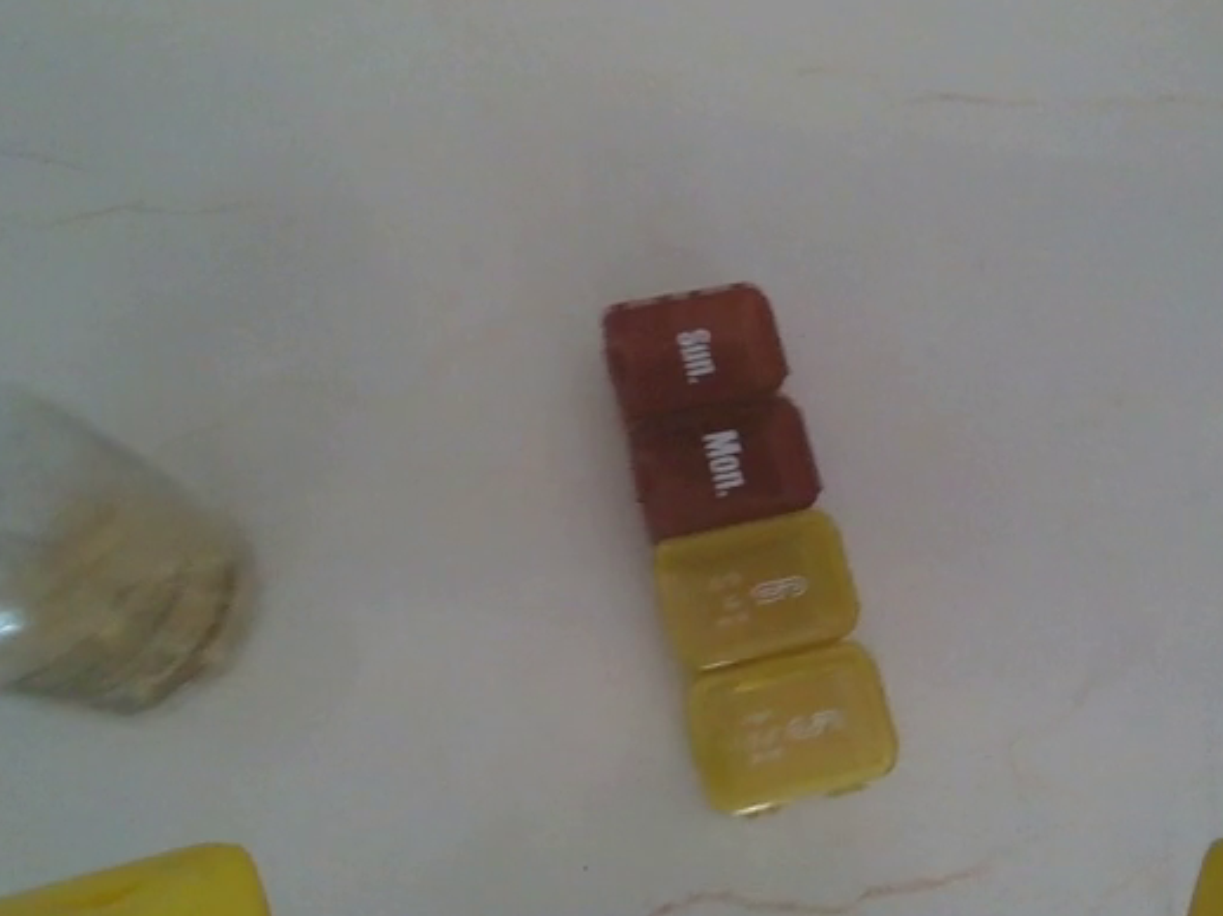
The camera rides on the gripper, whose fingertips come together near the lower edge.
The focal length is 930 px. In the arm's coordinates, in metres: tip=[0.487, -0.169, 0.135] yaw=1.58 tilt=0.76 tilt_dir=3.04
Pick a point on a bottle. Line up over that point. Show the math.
Bottle: pixel (105, 591)
Where the gripper would land: (673, 864)
Offset right in the image ~ -0.100 m
Offset up in the image ~ 0.045 m
Image right, in the arm's axes = (cos(yaw), sin(yaw)) = (cos(1.58), sin(1.58)) = (-0.009, 1.000)
Image up, in the arm's axes = (-sin(yaw), cos(yaw)) = (-1.000, -0.009)
Move = offset right * image right + offset up * image up = -0.100 * (-0.009, 1.000) + 0.045 * (-1.000, -0.009) = (-0.044, -0.100) m
New position = tip + move = (0.487, -0.169) + (-0.044, -0.100) = (0.443, -0.269) m
Length of the move = sqrt((-0.044)**2 + (-0.100)**2) = 0.109 m
Lined up already (within 0.02 m)? 0.109 >= 0.02, so no
